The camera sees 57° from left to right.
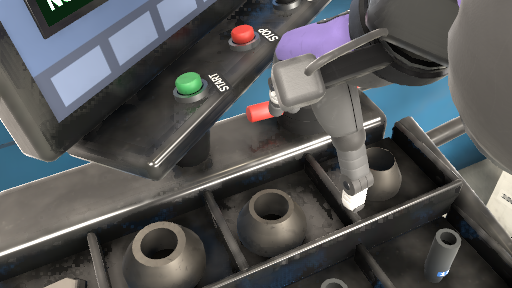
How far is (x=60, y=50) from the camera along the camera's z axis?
0.31 meters

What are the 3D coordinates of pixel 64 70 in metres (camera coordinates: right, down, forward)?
(-0.127, -0.049, 0.316)

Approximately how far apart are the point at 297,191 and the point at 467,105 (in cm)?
50.7

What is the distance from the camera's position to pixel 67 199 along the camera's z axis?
0.57m

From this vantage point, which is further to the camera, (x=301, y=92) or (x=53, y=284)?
(x=53, y=284)

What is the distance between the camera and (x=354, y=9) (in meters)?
0.24

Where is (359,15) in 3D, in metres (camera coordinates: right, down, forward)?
(0.051, -0.063, 0.234)

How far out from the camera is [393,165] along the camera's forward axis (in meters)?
0.59

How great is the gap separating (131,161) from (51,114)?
0.06 m

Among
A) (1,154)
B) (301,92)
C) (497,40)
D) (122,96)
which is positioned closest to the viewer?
(497,40)

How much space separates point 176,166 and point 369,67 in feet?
1.36

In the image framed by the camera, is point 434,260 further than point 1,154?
No

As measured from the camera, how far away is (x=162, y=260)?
503mm

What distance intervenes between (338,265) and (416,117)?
1025 millimetres

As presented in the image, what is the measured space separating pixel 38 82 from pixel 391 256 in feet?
1.49

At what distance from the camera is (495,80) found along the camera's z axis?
104mm

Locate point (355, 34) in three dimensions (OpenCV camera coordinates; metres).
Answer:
(0.050, -0.055, 0.240)

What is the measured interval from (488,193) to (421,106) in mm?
544

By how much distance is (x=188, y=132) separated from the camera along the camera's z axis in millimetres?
340

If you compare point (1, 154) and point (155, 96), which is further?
point (1, 154)

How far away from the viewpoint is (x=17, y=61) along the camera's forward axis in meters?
0.29

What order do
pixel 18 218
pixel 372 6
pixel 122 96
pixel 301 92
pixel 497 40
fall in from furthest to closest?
pixel 18 218 > pixel 122 96 > pixel 372 6 > pixel 301 92 > pixel 497 40

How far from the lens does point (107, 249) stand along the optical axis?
1.852ft
